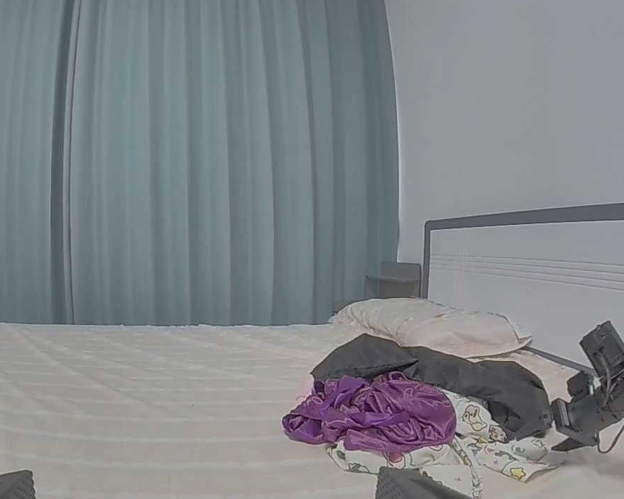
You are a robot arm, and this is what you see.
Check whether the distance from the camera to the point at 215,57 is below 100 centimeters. no
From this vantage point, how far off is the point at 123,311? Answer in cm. 158.2 centimeters
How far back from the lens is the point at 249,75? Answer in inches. 70.6 inches
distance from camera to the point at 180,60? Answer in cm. 169.2 centimeters
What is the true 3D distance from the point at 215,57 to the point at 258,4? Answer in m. 0.418 meters
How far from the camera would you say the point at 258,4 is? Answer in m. 1.823 meters
